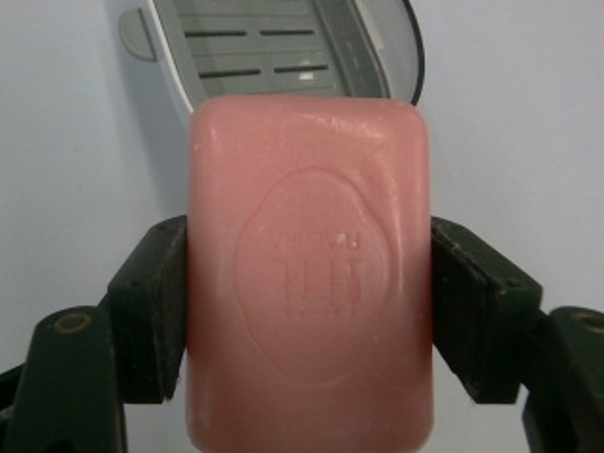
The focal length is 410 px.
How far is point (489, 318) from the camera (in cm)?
6.8
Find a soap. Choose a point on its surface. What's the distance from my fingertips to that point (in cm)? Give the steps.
Where the fingertips would meet: at (303, 250), depth: about 11.2 cm
Soap: at (308, 382), depth: about 8.0 cm
Ahead = object depth - fingertip depth = 8.0 - 11.2 = -3.2 cm
Right of the fingertips: about -0.1 cm
Down from the fingertips: about 2.4 cm
Distance = sqrt(ahead^2 + right^2 + down^2) = sqrt((-3.2)^2 + (-0.1)^2 + 2.4^2) = 4.0 cm
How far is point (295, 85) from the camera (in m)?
0.187
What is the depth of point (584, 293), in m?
0.194
